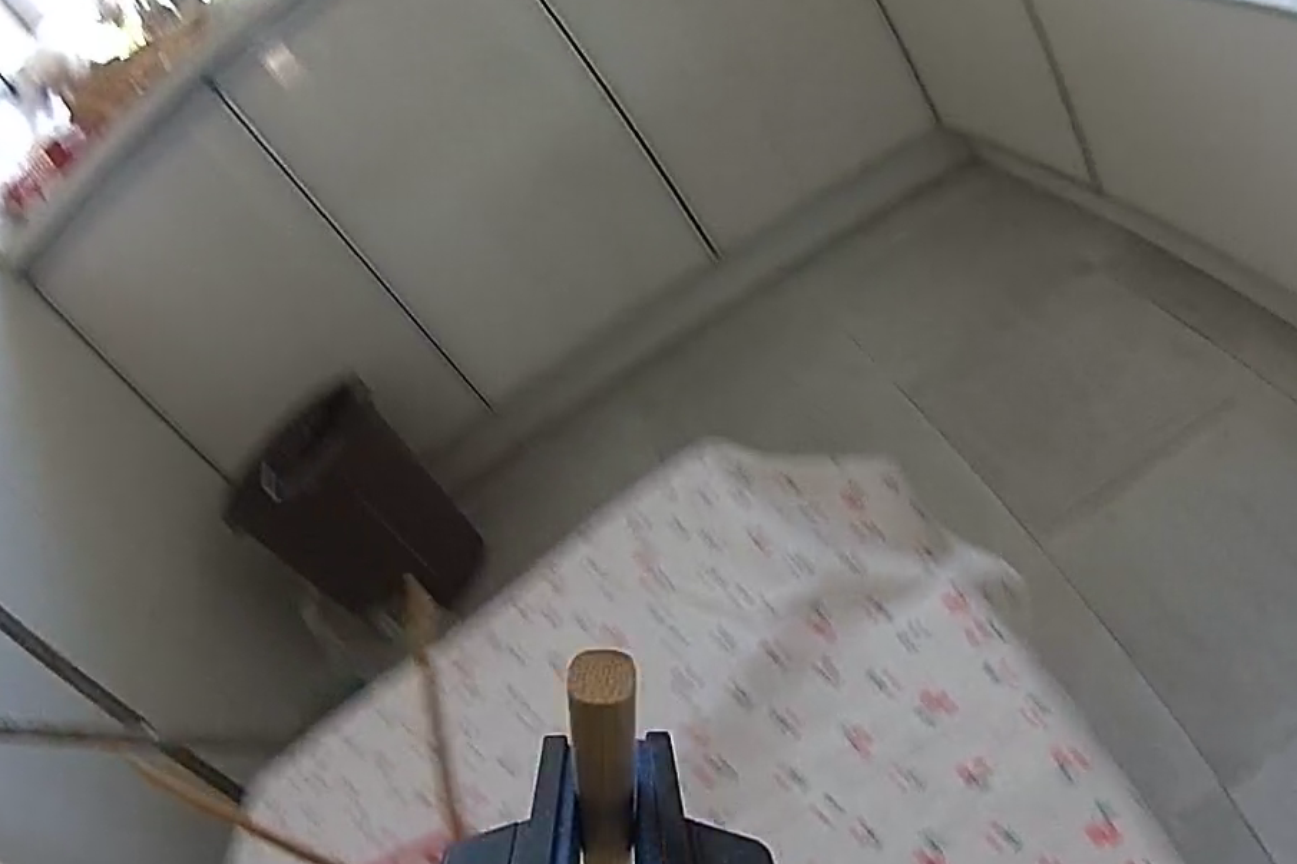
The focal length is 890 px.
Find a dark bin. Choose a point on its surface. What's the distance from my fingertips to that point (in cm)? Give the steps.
Where the fingertips would meet: at (614, 794), depth ≈ 12.9 cm
Dark bin: at (338, 499), depth ≈ 102.7 cm
Forward = object depth − fingertip depth = 102.7 − 12.9 = 89.8 cm
Right of the fingertips ≈ -32.2 cm
Down from the fingertips ≈ -9.8 cm
Straight-line distance = √(forward² + right² + down²) = √(89.8² + (-32.2)² + (-9.8)²) = 95.9 cm
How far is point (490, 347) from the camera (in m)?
1.244
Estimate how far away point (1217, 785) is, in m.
0.494
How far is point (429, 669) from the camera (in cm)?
63.3
